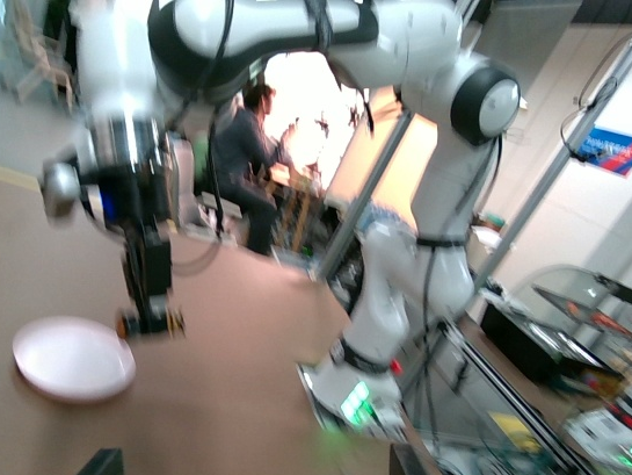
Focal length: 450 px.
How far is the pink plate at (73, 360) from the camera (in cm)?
70.3
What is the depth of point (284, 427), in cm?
84.2
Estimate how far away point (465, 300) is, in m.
0.812
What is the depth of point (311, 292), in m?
1.502
